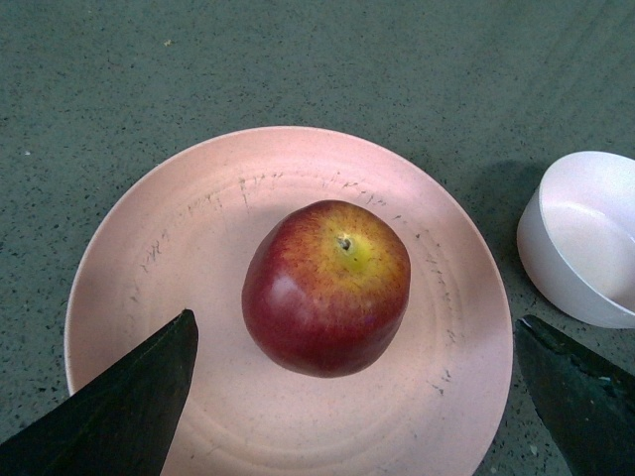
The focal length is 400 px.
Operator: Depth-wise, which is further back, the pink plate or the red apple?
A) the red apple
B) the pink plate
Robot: B) the pink plate
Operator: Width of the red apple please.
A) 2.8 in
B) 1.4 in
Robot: A) 2.8 in
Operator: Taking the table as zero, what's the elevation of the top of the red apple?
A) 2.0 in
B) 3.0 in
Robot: B) 3.0 in
